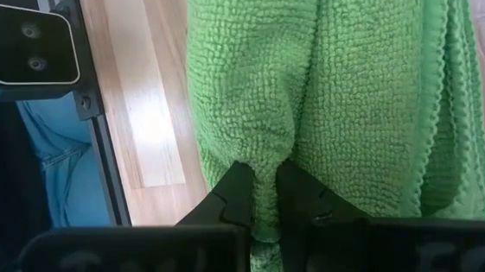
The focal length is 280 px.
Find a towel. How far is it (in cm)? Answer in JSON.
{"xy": [323, 74], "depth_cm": 9.6}
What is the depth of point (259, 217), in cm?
9.1
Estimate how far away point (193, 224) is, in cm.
5.8
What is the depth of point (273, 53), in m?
0.10
